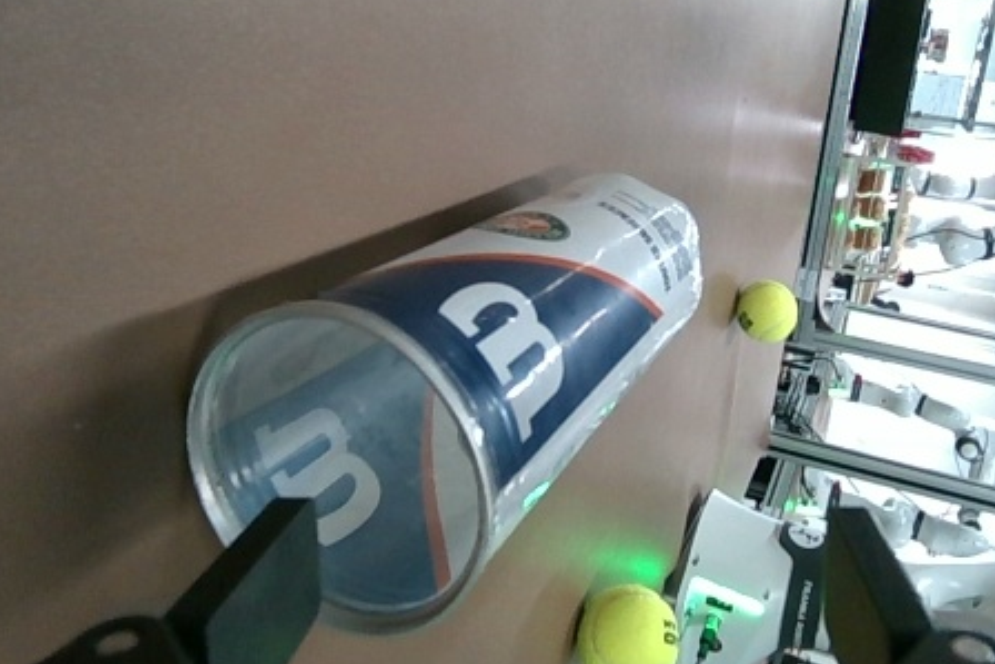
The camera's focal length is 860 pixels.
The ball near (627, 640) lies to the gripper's right.
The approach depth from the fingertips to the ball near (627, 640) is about 34.7 cm.
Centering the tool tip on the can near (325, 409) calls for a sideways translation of 7.0 cm to the left.
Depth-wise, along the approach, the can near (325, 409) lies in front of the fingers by 6.4 cm.
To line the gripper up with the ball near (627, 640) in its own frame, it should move 1.0 cm to the right and 22.3 cm down.
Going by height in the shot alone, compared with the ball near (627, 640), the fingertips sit higher.
